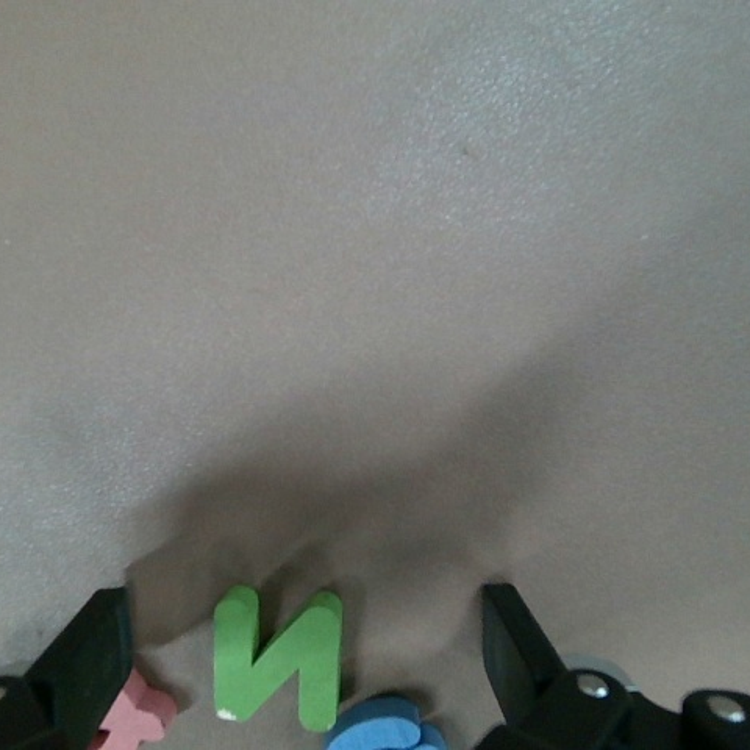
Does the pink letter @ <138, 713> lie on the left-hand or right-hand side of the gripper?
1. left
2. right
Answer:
1. left
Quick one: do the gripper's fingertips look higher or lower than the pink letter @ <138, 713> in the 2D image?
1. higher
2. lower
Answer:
1. higher
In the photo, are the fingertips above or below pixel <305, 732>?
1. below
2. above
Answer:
2. above
